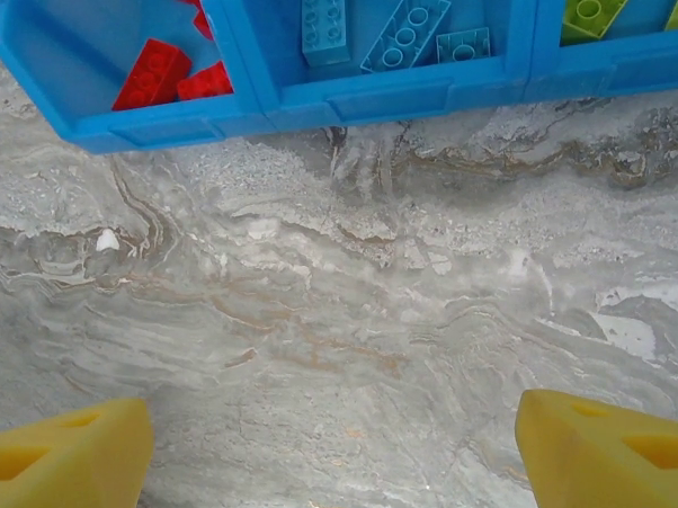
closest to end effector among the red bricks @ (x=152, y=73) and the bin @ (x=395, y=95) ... the bin
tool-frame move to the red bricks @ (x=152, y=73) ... left by 5.2 in, then up by 2.0 in, then forward by 11.3 in
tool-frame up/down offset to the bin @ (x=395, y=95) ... up by 1.7 in
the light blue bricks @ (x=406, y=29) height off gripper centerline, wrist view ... up by 3.1 in
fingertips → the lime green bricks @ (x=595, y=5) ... 11.6 in
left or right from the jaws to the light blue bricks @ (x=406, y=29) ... right
